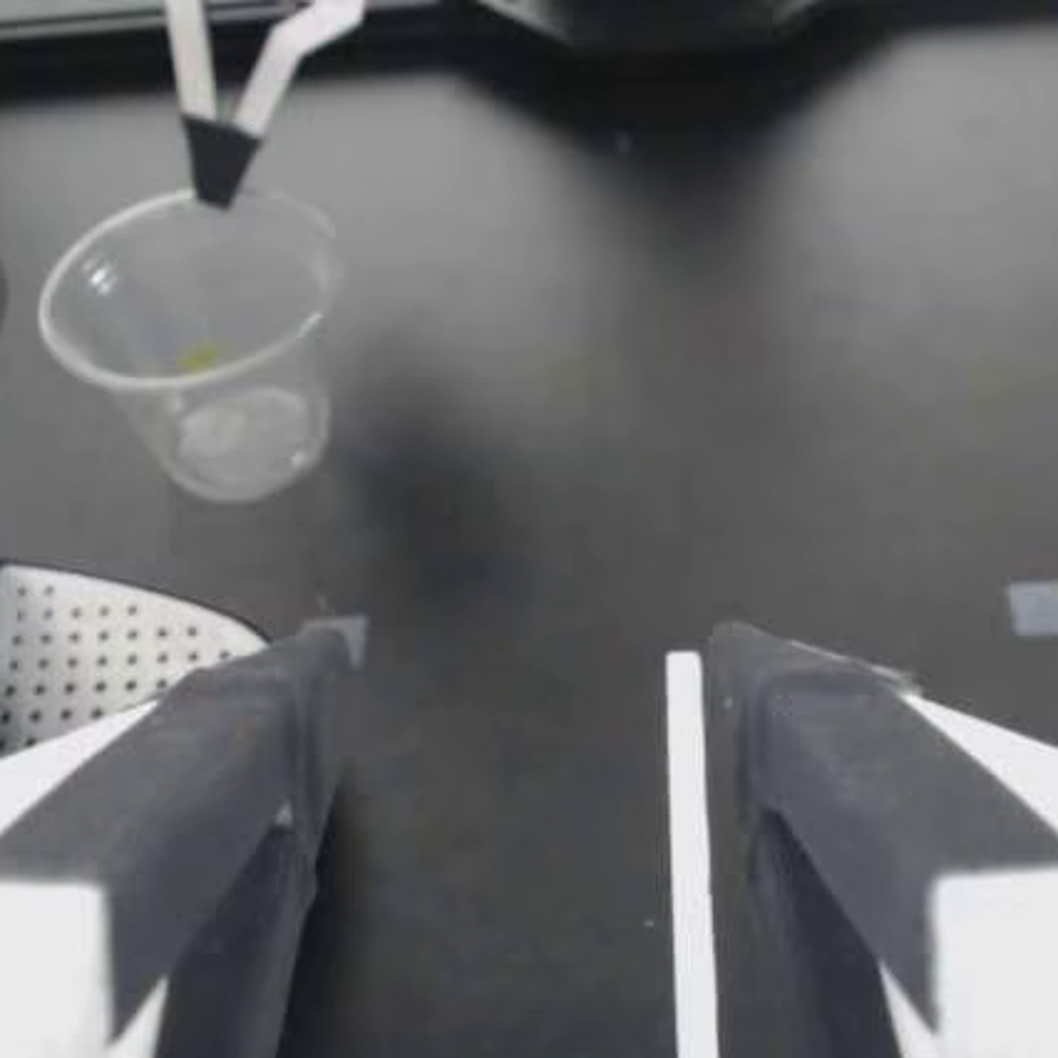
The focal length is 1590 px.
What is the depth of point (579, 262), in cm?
57.1
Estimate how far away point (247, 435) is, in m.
0.494
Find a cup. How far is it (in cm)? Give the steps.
Position in the image: (199, 336)
Edge pixels: (189, 192), (189, 490)
Size in pixels = 490 − 192 = 298 px
True size ≈ 9.6 cm
Distance = focal length × true size ÷ size in pixels = 1590 × 9.6 ÷ 298 = 51.2 cm
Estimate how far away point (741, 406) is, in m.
0.520
